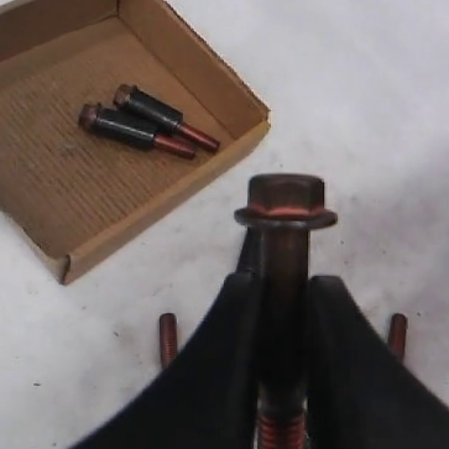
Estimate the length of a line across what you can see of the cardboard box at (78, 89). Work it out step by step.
Physical size ≈ 15.9 cm
Opposite edges: (14, 1), (168, 212)
Size in pixels = √((168 - 14)² + (212 - 1)²) = 261 px
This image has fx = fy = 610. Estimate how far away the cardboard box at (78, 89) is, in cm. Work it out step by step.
Depth = focal length × physical size / size in pixels = 610 × 15.9 / 261 = 37.2 cm
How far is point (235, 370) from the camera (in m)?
0.081
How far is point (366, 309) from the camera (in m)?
0.384
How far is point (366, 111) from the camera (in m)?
0.476
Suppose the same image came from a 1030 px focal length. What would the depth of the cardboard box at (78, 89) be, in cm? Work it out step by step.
Depth = focal length × physical size / size in pixels = 1030 × 15.9 / 261 = 62.7 cm
